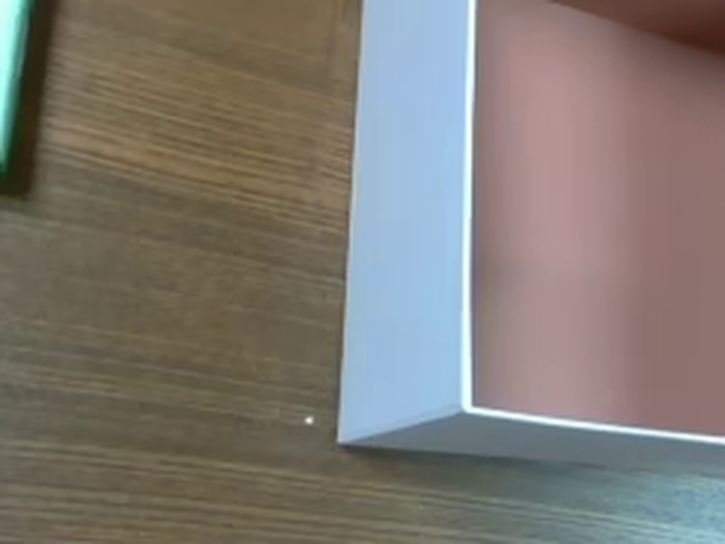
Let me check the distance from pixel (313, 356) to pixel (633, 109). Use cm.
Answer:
Approximately 17.7 centimetres.
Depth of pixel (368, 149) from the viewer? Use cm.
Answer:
Its depth is about 32.0 centimetres.
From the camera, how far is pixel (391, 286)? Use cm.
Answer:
Looks like 27.8 centimetres.
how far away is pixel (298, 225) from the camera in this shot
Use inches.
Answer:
12.7 inches, roughly.
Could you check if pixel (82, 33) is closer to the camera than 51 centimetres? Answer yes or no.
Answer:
yes
